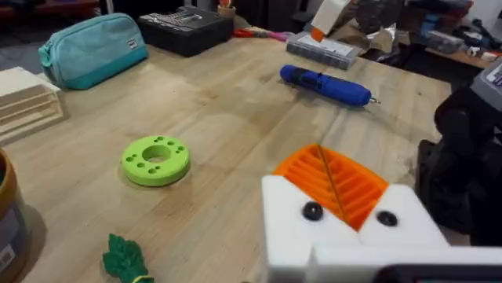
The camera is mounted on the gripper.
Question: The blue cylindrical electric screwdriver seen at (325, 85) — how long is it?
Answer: 23 cm.

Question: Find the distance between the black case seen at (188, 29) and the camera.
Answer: 69 cm.

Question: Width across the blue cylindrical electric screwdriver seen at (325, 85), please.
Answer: 4 cm.

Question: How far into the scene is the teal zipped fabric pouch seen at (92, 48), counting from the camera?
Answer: 54 cm.

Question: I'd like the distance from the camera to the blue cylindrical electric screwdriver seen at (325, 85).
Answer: 61 cm.

